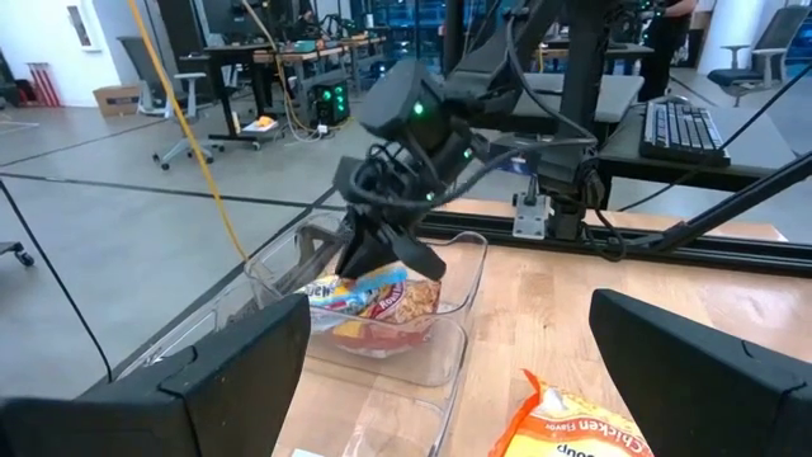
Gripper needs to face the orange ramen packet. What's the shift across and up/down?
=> 11.3 centimeters to the right and 20.9 centimeters down, then it's aligned.
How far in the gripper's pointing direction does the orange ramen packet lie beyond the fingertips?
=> Around 16.4 centimeters to go.
